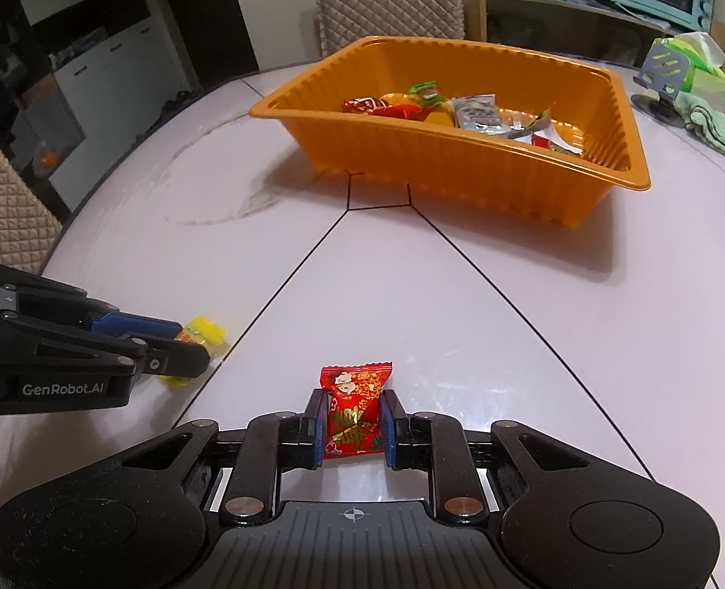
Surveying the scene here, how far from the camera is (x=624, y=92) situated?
22.2 centimetres

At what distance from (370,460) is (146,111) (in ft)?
9.489

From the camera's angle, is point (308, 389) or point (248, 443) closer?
point (248, 443)

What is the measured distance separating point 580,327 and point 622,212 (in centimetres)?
12.5

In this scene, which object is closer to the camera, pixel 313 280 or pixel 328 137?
pixel 313 280

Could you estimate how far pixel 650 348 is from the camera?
16.8 centimetres

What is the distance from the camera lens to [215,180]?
325mm

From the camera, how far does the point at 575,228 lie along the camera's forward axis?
0.229 m

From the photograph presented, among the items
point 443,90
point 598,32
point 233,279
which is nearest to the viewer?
point 233,279

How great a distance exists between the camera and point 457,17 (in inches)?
33.38

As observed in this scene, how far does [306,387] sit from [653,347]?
20.1cm

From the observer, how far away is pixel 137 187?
1.166 feet

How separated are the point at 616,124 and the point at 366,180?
0.202 meters

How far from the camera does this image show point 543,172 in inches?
7.63

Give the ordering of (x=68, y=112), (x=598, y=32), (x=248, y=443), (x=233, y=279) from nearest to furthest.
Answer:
(x=248, y=443)
(x=233, y=279)
(x=598, y=32)
(x=68, y=112)

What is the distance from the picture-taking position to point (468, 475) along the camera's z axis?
0.065m

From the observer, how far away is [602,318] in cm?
18.5

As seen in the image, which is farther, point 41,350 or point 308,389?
point 308,389

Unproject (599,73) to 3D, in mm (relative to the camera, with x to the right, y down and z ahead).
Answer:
(227, -214, 256)

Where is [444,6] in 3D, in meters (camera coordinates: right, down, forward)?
(0.243, -0.841, 0.829)

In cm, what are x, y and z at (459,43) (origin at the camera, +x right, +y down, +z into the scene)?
(10.0, -25.8, 30.9)

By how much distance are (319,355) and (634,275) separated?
0.208m
